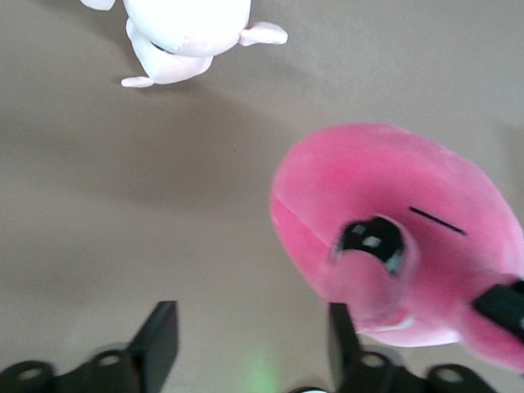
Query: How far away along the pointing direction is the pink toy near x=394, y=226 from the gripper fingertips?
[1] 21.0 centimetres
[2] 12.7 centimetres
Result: 2
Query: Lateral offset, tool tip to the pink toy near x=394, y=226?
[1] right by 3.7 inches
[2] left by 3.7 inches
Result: 1
